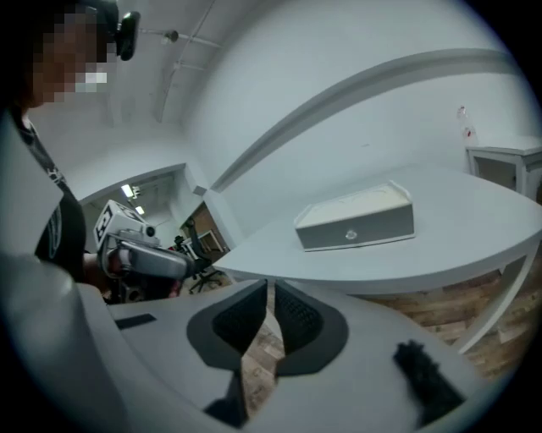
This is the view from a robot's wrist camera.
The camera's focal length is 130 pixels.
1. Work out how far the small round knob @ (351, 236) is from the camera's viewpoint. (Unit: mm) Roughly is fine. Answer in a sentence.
Seen from the camera, the small round knob @ (351, 236) lies at a depth of 212 millimetres.
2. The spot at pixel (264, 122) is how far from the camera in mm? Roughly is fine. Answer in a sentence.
The spot at pixel (264, 122) has a depth from the camera of 1047 millimetres.
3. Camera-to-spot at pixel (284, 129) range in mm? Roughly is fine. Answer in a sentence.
The camera is separated from the spot at pixel (284, 129) by 1091 millimetres.
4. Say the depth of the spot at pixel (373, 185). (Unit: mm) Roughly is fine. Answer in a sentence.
From where the picture was taken, the spot at pixel (373, 185) is about 523 millimetres away.
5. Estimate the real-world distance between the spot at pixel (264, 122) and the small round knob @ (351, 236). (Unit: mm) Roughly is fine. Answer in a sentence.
Between the spot at pixel (264, 122) and the small round knob @ (351, 236), the distance is 1266 millimetres.
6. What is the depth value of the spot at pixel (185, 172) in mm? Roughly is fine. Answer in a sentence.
The distance between the lens and the spot at pixel (185, 172) is 2193 millimetres.
